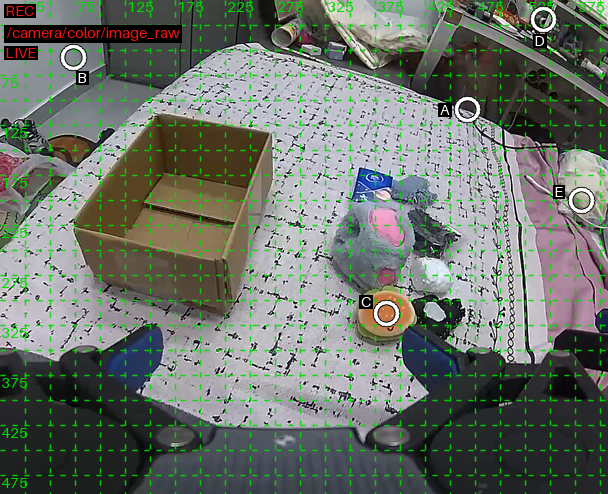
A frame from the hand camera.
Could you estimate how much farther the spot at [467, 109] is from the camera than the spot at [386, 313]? 68.4 cm.
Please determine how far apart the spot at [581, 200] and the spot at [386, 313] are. 54.3 cm.
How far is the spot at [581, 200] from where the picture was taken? 57.8 cm.
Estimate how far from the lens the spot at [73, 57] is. 122.7 cm.
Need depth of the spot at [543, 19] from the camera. 71.7 cm.
